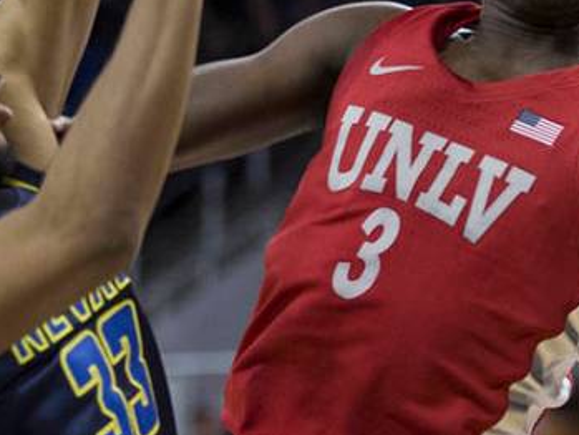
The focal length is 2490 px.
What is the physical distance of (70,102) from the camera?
1310 centimetres

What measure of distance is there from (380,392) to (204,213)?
1277cm

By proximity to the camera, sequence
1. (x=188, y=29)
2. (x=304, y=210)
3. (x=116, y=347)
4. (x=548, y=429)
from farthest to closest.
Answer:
(x=548, y=429), (x=304, y=210), (x=116, y=347), (x=188, y=29)

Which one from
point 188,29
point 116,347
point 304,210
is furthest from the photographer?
point 304,210

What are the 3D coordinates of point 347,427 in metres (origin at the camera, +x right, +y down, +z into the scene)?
(0.10, 0.34, 4.09)

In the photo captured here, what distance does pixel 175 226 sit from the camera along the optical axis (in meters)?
17.2

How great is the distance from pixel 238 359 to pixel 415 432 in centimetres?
34

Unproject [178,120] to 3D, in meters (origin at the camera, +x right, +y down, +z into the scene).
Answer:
(-0.13, -0.12, 3.01)

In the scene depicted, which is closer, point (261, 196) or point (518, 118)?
point (518, 118)

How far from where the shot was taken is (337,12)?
4.59 m

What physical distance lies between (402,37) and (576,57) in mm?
323

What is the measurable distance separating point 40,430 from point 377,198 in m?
0.99

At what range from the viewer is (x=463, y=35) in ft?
14.5

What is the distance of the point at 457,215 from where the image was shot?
4.06 m

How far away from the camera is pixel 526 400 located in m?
4.15

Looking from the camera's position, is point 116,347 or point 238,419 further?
point 238,419

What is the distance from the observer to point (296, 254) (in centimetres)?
418

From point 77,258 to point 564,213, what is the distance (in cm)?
128

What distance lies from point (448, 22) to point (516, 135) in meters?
0.41

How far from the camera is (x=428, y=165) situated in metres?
4.12

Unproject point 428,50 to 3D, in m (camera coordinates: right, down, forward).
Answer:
(0.24, -0.29, 4.34)

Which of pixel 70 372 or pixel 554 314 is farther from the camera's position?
pixel 554 314

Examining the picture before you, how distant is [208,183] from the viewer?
1686 cm
